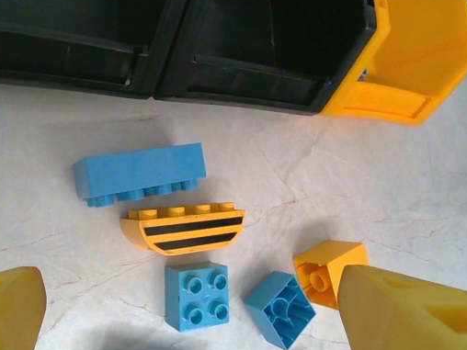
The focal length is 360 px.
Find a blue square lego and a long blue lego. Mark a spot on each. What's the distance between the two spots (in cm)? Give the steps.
Blue square lego: pixel (195, 297), depth ≈ 19.7 cm
Long blue lego: pixel (140, 173), depth ≈ 17.9 cm
Gap in the image plane ≈ 7.4 cm
Depth gap = 19.7 - 17.9 = 1.8 cm
Straight-line distance = sqrt(gap in the image plane^2 + depth gap^2) = sqrt(7.4^2 + 1.8^2) = 7.6 cm
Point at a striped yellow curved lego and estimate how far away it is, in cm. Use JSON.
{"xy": [182, 226], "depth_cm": 18.6}
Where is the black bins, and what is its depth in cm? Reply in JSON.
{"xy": [130, 66], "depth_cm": 17.5}
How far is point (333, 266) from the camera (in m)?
0.23
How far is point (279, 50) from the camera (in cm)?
26.8
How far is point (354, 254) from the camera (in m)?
0.24
